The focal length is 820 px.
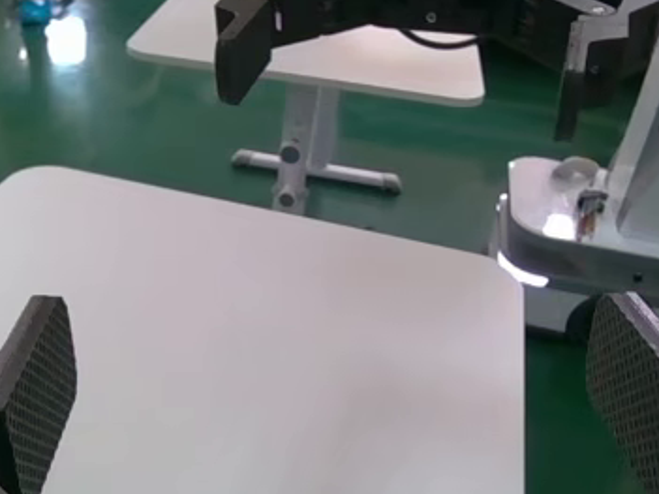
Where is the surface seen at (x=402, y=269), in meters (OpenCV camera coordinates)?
(0.075, 0.024, 0.875)

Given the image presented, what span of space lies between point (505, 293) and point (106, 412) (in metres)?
0.426

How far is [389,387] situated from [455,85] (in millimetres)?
791

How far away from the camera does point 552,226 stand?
1.944 meters

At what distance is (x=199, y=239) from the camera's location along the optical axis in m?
0.875

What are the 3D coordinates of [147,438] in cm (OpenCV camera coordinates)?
(-14.3, 15.0, 62.7)

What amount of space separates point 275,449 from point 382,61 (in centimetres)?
95.4

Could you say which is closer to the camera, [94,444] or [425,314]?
[94,444]

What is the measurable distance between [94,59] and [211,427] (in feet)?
9.262

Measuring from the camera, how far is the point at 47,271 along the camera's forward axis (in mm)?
792

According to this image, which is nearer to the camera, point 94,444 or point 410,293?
point 94,444

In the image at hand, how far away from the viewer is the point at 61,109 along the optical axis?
9.085ft

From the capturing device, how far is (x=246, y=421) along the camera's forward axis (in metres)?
0.658

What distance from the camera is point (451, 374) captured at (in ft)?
2.434

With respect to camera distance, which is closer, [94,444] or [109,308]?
[94,444]

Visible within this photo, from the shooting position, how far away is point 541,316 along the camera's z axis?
6.829ft

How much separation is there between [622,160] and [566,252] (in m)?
0.271

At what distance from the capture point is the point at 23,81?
2.934m

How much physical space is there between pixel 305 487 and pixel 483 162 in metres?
2.425

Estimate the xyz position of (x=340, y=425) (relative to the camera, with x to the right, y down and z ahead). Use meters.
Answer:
(0.008, 0.146, 0.667)

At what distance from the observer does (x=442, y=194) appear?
2.689 meters
